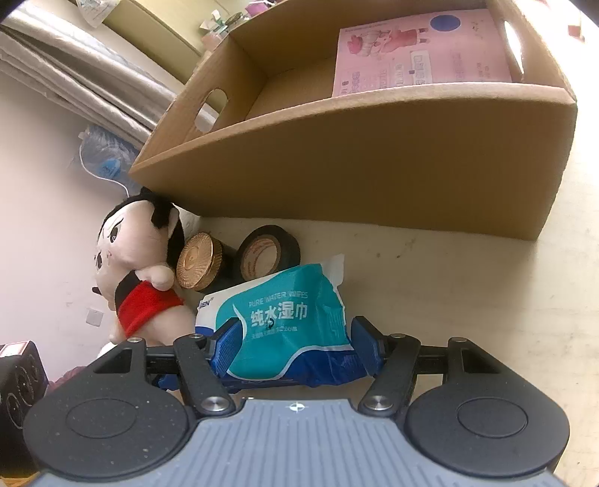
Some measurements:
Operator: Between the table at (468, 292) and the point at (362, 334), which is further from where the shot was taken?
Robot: I'd go with the table at (468, 292).
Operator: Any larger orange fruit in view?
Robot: No
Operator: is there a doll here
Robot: Yes
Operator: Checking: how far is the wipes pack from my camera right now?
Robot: The camera is 12.8 centimetres from the wipes pack.
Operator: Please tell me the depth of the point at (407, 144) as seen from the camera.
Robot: It's 10.6 centimetres away.
